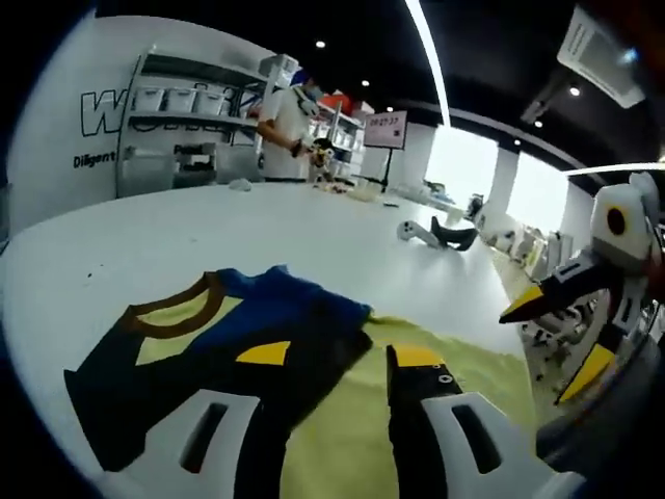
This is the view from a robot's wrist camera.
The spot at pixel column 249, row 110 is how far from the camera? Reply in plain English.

Relative to the camera, the spot at pixel column 249, row 110 sits at a depth of 221.1 cm.

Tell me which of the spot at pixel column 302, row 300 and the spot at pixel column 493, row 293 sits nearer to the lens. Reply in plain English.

Between the spot at pixel column 302, row 300 and the spot at pixel column 493, row 293, the one closer to the camera is the spot at pixel column 302, row 300.

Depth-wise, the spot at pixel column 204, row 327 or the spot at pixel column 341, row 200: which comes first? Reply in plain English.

In the depth comparison of the spot at pixel column 204, row 327 and the spot at pixel column 341, row 200, the closer one is the spot at pixel column 204, row 327.

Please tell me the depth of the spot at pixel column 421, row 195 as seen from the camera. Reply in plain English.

From where the picture was taken, the spot at pixel column 421, row 195 is about 302.5 cm away.

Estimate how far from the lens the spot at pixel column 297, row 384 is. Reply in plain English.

Relative to the camera, the spot at pixel column 297, row 384 sits at a depth of 15.9 cm.

